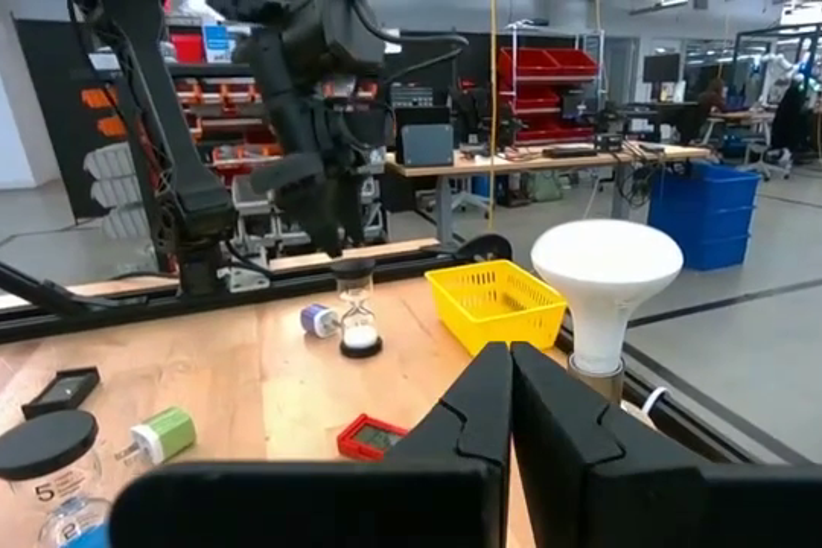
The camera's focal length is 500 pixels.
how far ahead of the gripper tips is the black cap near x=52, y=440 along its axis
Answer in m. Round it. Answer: 0.11 metres
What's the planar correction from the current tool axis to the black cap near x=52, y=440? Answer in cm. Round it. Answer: left: 22 centimetres; down: 12 centimetres
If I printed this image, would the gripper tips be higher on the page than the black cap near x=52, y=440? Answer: yes
